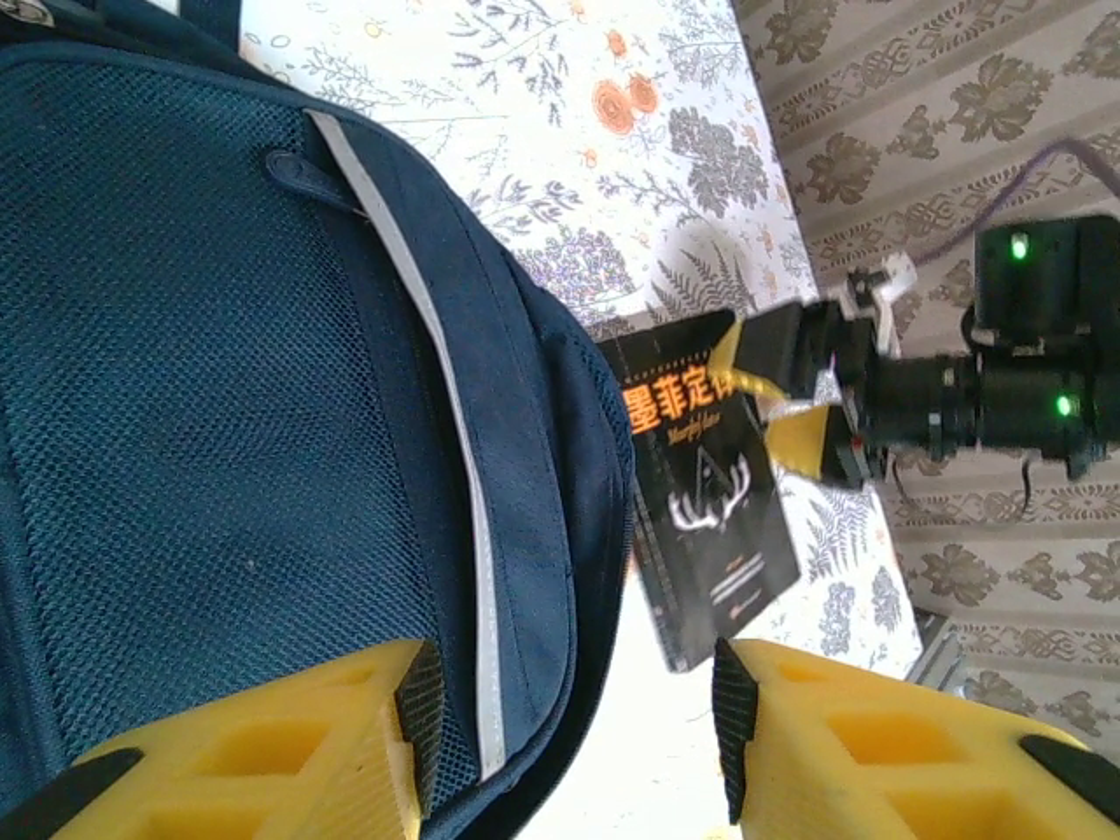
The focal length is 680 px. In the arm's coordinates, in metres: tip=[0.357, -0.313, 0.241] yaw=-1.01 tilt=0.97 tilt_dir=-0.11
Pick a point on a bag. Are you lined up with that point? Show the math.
Bag: at (308, 433)
Spot straight below the gripper: (276, 637)
Error right in the picture ≈ 0.006 m
Error up in the picture ≈ 0.059 m
Picture right, in the arm's axes = (cos(yaw), sin(yaw)) = (cos(-1.01), sin(-1.01)) = (0.532, -0.847)
Picture up, in the arm's axes = (-sin(yaw), cos(yaw)) = (0.847, 0.532)
Move = error right * picture right + error up * picture up = 0.006 * (0.532, -0.847) + 0.059 * (0.847, 0.532) = (0.053, 0.026) m
New position = tip + move = (0.357, -0.313) + (0.053, 0.026) = (0.410, -0.287) m
Length of the move = sqrt(0.053^2 + 0.026^2) = 0.059 m
Lined up (within 0.02 m)? 0.059 >= 0.02, so no
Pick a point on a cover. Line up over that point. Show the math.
Cover: at (713, 550)
Spot straight below the gripper: (276, 637)
Error right in the picture ≈ 0.306 m
Error up in the picture ≈ 0.037 m
Picture right, in the arm's axes = (cos(yaw), sin(yaw)) = (cos(-1.01), sin(-1.01)) = (0.532, -0.847)
Picture up, in the arm's axes = (-sin(yaw), cos(yaw)) = (0.847, 0.532)
Move = error right * picture right + error up * picture up = 0.306 * (0.532, -0.847) + 0.037 * (0.847, 0.532) = (0.194, -0.239) m
New position = tip + move = (0.357, -0.313) + (0.194, -0.239) = (0.551, -0.552) m
Length of the move = sqrt(0.194^2 + (-0.239)^2) = 0.308 m
Lined up to begin with (within 0.02 m)? 0.308 >= 0.02, so no
